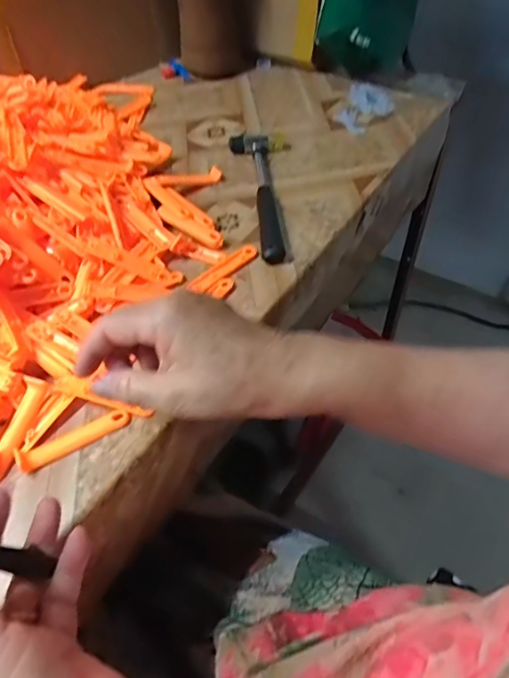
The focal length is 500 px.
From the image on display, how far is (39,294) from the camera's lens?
0.419m

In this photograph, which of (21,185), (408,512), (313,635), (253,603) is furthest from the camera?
(408,512)

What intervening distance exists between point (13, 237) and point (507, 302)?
1496mm

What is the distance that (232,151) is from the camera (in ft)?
2.007

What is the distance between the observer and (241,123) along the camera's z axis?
0.675 meters

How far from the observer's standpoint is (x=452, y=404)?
288 millimetres

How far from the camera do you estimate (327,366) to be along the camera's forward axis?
28.1cm

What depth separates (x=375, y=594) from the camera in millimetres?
391

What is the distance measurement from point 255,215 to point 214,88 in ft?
1.157

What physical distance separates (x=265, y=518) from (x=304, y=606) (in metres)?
0.096

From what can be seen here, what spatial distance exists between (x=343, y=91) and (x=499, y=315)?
3.409 ft

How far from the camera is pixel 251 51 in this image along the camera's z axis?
2.566ft

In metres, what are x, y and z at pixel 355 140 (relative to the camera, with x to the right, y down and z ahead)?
(0.129, -0.254, 0.640)

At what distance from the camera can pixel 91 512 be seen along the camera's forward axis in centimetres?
32.2

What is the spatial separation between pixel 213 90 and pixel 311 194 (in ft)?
1.049

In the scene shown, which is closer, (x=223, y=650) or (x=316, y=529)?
(x=223, y=650)

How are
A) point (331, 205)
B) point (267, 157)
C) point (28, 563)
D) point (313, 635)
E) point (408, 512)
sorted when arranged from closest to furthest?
point (28, 563), point (313, 635), point (331, 205), point (267, 157), point (408, 512)

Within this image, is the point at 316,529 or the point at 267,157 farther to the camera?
the point at 316,529

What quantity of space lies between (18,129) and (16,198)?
0.094m

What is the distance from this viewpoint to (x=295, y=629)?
0.382 metres

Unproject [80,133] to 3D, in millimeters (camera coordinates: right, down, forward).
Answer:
(-188, -222, 542)

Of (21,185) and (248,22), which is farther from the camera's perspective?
(248,22)

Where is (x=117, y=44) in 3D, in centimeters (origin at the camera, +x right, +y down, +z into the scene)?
(-20.5, -44.3, 75.2)
